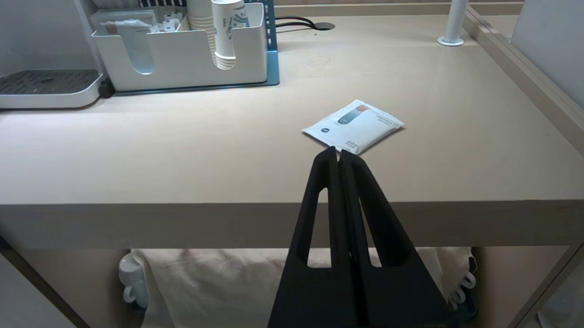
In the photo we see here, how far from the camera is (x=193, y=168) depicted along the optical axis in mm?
485

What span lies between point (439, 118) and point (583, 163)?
195 mm

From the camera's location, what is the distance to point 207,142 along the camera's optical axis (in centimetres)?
52.8

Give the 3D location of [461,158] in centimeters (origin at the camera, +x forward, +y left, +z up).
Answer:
(47.0, -22.8, 0.7)

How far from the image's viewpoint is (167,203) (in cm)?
43.7

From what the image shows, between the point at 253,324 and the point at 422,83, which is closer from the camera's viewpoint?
the point at 422,83

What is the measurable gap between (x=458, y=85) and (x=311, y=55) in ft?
0.977

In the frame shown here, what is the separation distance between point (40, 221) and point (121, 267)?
11.88 inches

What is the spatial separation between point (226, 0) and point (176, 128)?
0.736 feet

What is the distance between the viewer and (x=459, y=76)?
65.4 centimetres

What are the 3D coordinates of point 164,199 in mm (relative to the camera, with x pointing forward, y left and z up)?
(442, 156, -44)

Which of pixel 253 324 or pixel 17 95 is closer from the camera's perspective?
pixel 17 95

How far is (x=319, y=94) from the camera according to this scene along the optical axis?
0.621 meters

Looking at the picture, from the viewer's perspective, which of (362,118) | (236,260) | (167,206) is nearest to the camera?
(167,206)

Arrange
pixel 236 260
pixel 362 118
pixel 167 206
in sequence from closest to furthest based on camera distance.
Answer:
pixel 167 206 < pixel 362 118 < pixel 236 260

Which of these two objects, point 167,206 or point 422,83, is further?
point 422,83

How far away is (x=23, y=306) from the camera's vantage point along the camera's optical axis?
24.81 inches

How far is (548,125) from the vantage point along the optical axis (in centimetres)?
51.8

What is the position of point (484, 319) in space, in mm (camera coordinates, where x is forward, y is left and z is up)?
(729, -411, -333)

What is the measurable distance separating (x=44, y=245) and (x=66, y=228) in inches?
3.04

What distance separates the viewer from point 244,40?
60.4 cm

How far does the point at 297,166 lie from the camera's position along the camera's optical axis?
0.473m

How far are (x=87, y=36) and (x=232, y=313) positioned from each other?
0.606 metres
